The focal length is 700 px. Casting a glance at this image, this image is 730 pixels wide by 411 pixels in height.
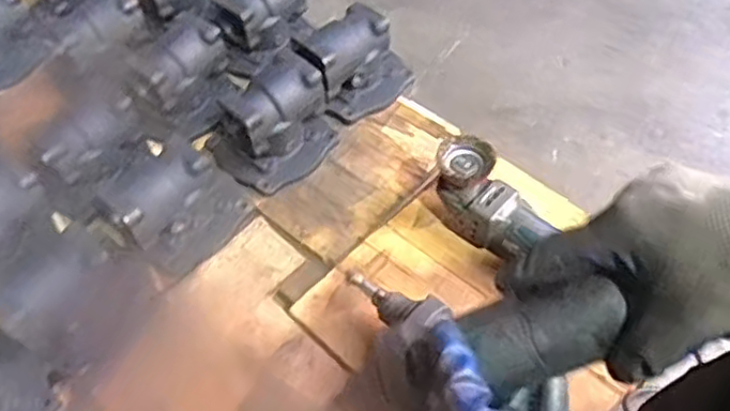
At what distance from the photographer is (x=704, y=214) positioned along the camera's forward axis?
0.36 m

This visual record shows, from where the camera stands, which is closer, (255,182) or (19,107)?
(255,182)

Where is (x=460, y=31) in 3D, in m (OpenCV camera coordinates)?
(0.173, -0.314, 1.273)

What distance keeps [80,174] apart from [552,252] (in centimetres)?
69.0

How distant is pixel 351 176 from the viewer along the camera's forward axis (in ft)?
3.08

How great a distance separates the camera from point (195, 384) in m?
0.78

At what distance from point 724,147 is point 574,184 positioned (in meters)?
0.27

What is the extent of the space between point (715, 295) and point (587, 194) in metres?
0.72

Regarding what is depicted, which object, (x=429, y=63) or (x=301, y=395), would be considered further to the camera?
(x=429, y=63)

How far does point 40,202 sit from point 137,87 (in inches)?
8.42

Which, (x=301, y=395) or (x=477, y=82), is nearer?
(x=301, y=395)

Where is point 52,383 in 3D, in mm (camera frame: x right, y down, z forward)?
(-349, 199, 787)

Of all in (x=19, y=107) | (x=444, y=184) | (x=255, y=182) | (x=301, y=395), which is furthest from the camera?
(x=19, y=107)

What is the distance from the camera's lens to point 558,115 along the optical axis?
45.35 inches

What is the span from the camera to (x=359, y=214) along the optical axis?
89.8 cm

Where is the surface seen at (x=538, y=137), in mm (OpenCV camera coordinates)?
(278, -109, 1127)

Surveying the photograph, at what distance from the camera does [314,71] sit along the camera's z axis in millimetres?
915

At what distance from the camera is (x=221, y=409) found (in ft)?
2.47

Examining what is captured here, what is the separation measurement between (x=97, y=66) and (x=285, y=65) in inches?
11.55

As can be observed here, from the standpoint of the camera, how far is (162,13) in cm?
106.7

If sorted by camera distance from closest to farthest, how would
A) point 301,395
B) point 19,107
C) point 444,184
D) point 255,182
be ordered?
point 301,395, point 444,184, point 255,182, point 19,107

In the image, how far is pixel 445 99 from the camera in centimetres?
116.9

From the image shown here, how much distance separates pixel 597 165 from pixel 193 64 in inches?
24.33
